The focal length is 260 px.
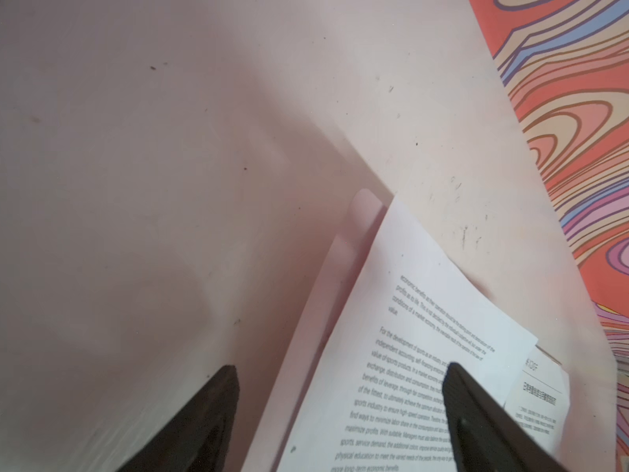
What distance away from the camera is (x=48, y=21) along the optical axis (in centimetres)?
9.4

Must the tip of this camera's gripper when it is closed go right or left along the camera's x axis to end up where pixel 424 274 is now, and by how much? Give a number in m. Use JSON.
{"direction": "right", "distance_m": 0.077}

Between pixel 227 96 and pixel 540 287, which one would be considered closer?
pixel 227 96

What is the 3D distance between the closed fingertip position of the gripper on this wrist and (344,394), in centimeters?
6.7

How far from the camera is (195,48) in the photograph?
0.118m

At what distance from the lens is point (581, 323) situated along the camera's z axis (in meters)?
0.450

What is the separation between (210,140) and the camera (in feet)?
0.391

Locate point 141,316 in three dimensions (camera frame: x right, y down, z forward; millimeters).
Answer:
(-63, 28, 105)

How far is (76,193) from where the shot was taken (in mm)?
96

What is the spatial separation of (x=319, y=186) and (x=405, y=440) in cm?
16.8

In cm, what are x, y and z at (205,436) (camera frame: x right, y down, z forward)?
(-3.0, 5.3, 7.8)

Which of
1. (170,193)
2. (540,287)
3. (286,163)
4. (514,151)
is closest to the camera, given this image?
(170,193)

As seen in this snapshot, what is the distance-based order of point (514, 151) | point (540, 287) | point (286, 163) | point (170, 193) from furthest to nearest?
point (540, 287) → point (514, 151) → point (286, 163) → point (170, 193)

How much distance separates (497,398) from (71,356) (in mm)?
322

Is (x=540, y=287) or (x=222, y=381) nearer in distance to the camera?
(x=222, y=381)

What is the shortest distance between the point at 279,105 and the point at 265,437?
15.1 cm

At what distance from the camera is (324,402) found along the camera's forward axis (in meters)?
0.144

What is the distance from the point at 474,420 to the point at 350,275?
0.093 meters

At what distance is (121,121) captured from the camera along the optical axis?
0.103 metres

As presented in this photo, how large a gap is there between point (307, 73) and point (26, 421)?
0.563 feet

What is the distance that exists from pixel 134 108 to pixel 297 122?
0.232ft

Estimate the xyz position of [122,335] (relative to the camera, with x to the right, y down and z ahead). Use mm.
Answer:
(-68, 33, 101)

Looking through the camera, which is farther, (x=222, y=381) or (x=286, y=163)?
(x=286, y=163)

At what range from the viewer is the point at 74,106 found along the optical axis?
97 mm

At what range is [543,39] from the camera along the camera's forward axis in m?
0.283

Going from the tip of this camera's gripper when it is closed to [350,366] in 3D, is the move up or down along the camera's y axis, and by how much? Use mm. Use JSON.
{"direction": "down", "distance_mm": 22}

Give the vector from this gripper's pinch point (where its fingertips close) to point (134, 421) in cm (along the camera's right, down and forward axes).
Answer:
(-7.2, 1.3, 0.8)
